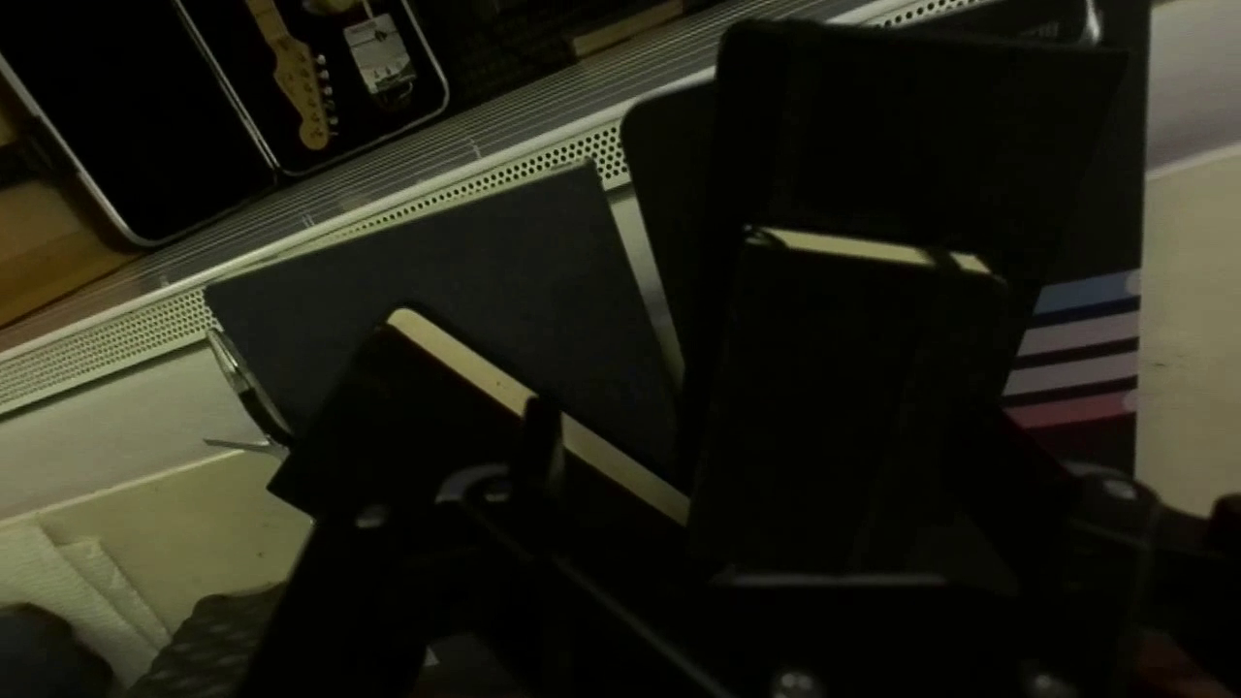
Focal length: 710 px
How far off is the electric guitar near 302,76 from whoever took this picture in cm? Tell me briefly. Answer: Close to 118.0 cm.
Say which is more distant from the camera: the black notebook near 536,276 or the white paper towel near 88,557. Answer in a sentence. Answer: The white paper towel sits farther back.
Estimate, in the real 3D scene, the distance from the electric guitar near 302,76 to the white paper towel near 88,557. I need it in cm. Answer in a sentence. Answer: It comes to 105.3 cm.
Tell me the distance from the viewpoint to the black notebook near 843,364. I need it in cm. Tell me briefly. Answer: Somewhere near 18.8 cm.
